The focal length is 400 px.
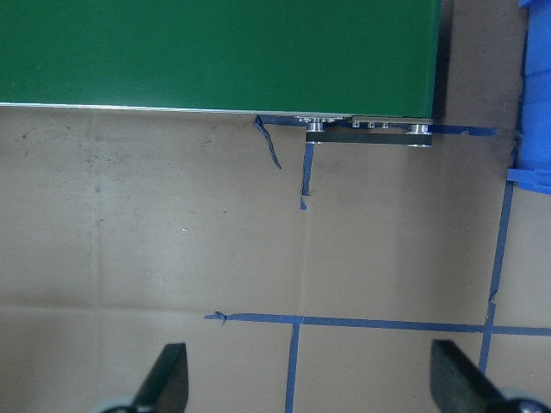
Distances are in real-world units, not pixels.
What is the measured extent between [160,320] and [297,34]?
1.190 feet

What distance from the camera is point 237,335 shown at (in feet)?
1.627

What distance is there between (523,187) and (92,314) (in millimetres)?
529

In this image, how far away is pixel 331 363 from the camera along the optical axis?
0.501 m

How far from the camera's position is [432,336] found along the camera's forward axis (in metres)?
0.496

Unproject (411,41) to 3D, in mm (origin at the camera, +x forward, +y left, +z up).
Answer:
(381, -128, 157)

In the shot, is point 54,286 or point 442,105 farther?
point 54,286

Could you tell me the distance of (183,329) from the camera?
1.624 feet

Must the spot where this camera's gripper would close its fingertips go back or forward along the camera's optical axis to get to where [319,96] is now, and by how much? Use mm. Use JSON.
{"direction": "forward", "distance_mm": 227}

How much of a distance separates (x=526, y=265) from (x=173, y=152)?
17.41 inches

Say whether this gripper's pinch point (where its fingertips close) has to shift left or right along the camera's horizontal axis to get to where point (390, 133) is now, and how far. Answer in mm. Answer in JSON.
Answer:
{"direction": "right", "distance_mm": 101}

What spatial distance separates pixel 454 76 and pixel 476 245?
20.0 cm

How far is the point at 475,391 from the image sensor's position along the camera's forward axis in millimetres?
112

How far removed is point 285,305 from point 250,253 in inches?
3.07

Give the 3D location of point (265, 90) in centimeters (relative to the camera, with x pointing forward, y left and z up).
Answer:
(38.6, 1.1, 11.2)

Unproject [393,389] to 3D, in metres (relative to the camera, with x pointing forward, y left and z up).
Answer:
(0.506, -0.147, -0.232)

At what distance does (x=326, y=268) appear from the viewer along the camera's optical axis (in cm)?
48.3

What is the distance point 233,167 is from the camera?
0.466 m

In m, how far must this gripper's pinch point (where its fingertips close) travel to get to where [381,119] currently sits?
0.279

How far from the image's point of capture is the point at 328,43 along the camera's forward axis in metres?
0.381

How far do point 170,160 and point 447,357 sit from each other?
39.3cm

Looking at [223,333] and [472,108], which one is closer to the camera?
[472,108]

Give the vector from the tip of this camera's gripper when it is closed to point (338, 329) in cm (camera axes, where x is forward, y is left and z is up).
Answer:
(33.4, -6.4, -9.4)

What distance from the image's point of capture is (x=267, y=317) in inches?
19.38

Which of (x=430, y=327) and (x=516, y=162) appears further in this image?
(x=430, y=327)
